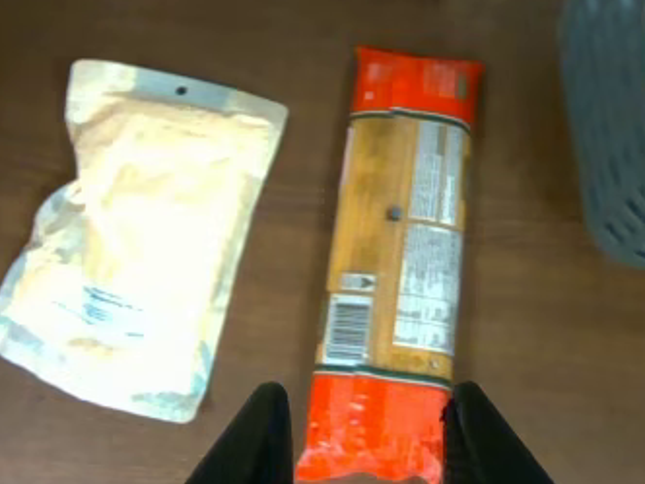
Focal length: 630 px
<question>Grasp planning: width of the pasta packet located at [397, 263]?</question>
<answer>Around 0.086 m, I'd say.</answer>
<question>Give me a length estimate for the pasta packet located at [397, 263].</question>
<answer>My estimate is 0.284 m.</answer>
